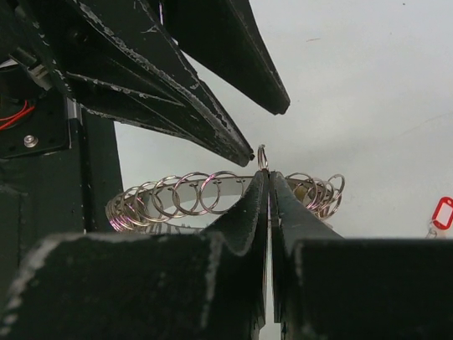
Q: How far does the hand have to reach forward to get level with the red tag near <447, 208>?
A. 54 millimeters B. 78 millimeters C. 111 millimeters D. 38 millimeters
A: C
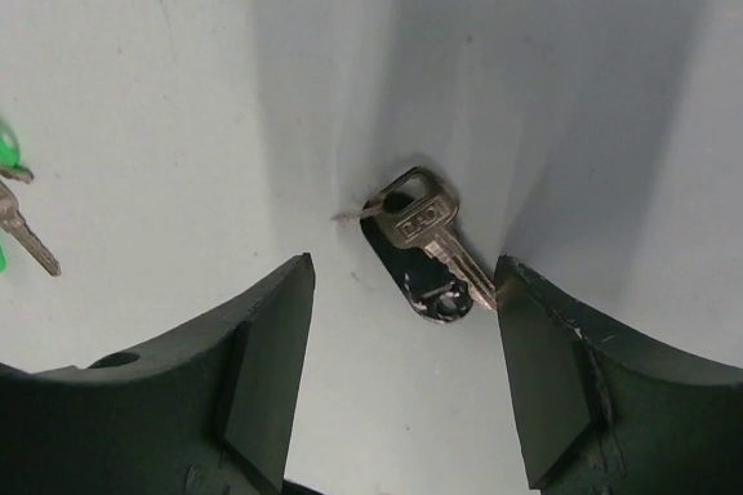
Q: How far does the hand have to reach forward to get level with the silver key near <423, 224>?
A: 8 millimeters
